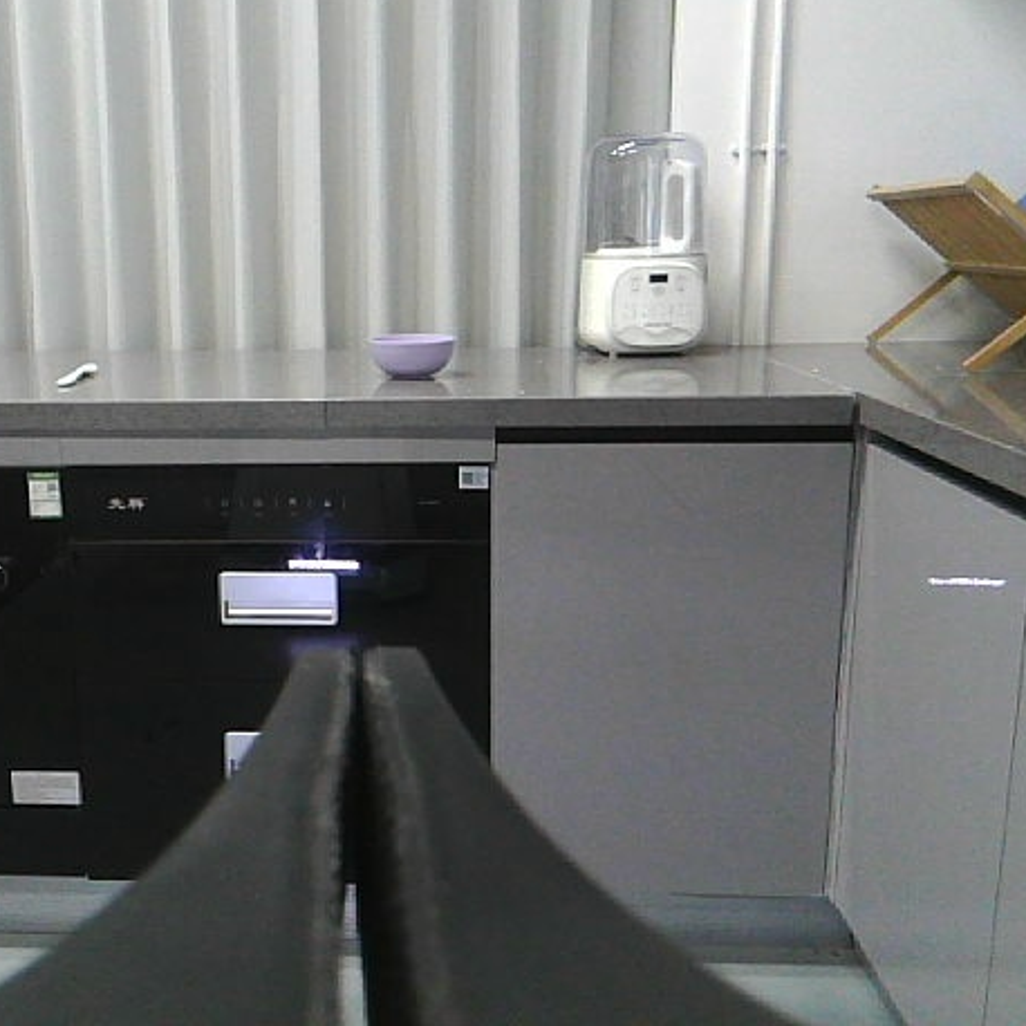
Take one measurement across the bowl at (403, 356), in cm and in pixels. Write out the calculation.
Real size: about 11.4 cm
Opposite edges: (372, 356), (451, 356)
Size in pixels = 451 - 372 = 79 px
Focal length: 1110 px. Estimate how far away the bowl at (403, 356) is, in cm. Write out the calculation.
Distance = focal length * real size / size in pixels = 1110 * 11.4 / 79 = 160.2 cm
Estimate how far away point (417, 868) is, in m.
0.077
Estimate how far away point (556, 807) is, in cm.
157.1
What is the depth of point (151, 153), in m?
2.050
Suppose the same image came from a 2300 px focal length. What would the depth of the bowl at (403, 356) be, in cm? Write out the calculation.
Distance = focal length * real size / size in pixels = 2300 * 11.4 / 79 = 331.9 cm
